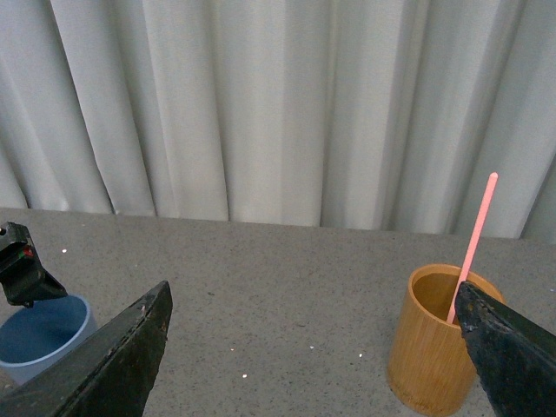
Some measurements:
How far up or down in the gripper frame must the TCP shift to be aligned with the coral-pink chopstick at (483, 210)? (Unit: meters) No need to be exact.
Go 0.09 m down.
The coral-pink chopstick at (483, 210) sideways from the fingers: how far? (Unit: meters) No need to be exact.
Probably 0.18 m to the right.
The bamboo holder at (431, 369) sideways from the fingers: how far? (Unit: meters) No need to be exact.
Probably 0.13 m to the right.
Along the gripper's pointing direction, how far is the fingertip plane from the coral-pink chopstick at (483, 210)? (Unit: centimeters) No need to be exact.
Approx. 20 cm.
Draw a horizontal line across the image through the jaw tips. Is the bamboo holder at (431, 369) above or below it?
The bamboo holder at (431, 369) appears below the jaw tips in the image.
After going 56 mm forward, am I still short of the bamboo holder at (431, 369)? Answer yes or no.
Yes
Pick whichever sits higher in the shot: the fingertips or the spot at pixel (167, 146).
The spot at pixel (167, 146) is higher in the shot.
